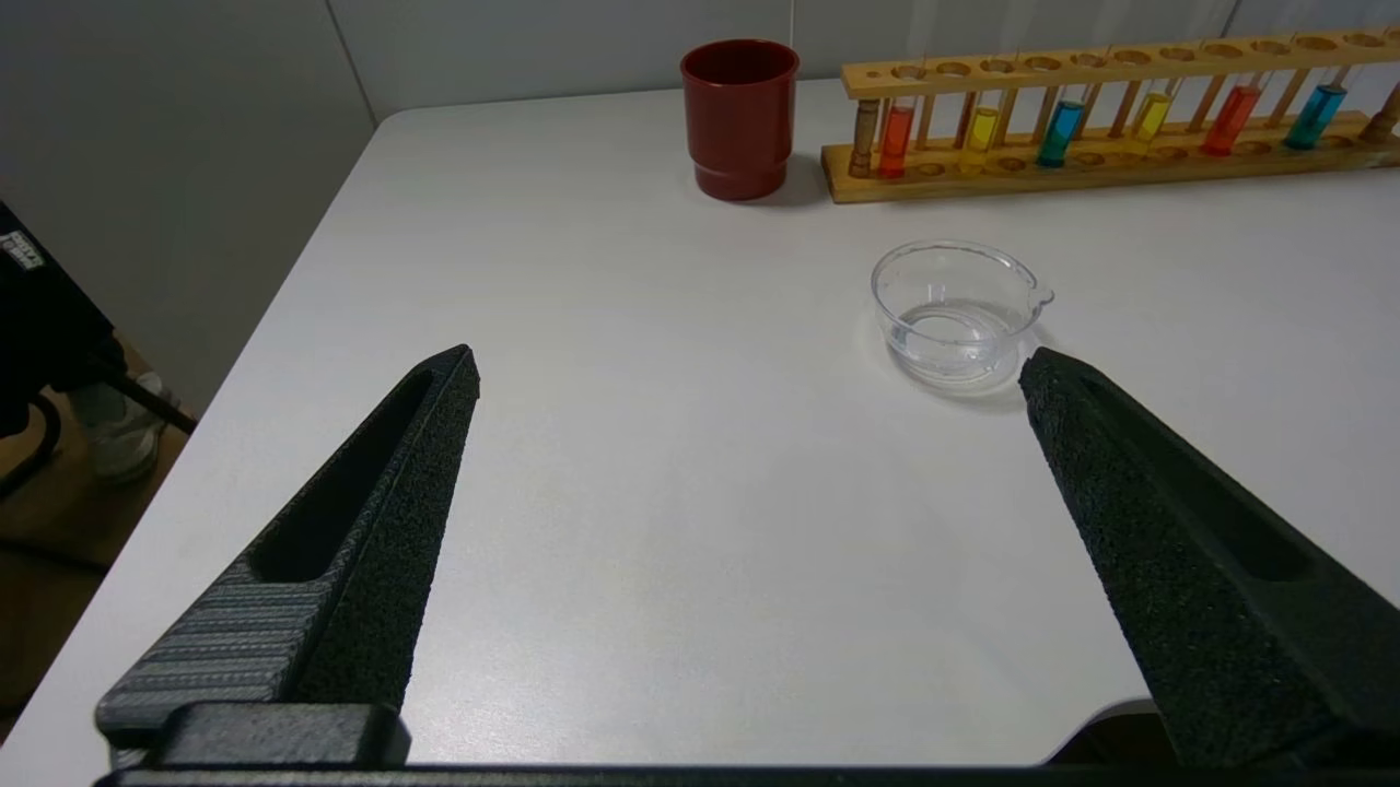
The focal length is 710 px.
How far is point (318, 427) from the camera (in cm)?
39.2
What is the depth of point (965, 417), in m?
0.367
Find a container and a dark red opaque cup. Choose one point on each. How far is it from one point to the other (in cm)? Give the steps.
Container: at (959, 296), depth: about 43.5 cm
Dark red opaque cup: at (736, 154), depth: about 49.7 cm
Gap across the image: about 17.2 cm
Depth gap = 49.7 - 43.5 = 6.2 cm
Straight-line distance = sqrt(gap across the image^2 + depth gap^2) = sqrt(17.2^2 + 6.2^2) = 18.3 cm
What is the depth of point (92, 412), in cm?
124.7
